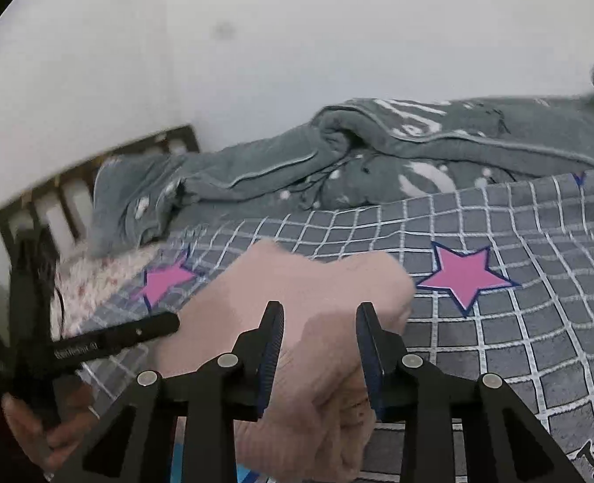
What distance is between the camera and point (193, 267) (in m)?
0.46

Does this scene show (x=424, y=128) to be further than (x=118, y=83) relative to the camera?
No

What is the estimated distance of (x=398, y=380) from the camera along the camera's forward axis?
7.0cm

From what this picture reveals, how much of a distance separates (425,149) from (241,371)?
444 mm

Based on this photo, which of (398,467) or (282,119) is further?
(282,119)

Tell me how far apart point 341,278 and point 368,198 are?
10.07 inches

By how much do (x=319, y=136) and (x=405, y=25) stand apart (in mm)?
511

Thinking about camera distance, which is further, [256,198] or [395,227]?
[256,198]

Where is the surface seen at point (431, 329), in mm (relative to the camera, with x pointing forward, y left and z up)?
(216, -121, -81)

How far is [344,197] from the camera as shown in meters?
0.47

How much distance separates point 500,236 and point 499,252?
4.0 centimetres

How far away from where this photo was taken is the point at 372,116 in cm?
44.4

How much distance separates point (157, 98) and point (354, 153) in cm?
105.3

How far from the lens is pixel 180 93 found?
109.4cm

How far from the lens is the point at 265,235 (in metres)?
0.47

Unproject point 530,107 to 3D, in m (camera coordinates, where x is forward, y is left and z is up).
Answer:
(0.359, -0.487, 0.288)

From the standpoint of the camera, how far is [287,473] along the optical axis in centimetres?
9.3

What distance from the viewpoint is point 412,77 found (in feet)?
2.10

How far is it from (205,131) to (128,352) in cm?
109.9

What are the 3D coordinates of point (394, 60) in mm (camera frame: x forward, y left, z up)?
(640, -277, 543)

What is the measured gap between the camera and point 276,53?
0.81 meters

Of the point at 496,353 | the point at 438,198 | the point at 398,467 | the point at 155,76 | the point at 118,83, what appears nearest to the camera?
the point at 398,467

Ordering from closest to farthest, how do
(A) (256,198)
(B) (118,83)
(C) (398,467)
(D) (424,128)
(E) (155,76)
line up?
(C) (398,467)
(D) (424,128)
(A) (256,198)
(B) (118,83)
(E) (155,76)
